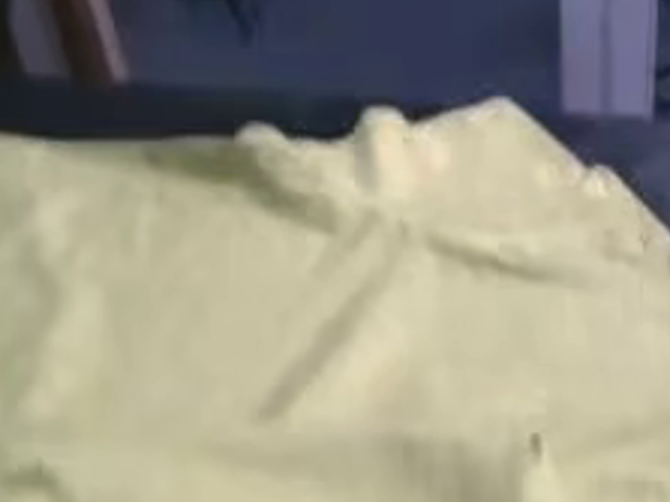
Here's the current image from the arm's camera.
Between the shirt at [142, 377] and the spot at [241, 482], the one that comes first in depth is the spot at [241, 482].
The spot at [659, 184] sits fifty centimetres from the camera.
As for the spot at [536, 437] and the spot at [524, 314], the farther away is the spot at [524, 314].
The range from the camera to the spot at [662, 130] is fifty-five centimetres.
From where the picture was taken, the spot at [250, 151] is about fifty-four centimetres away.
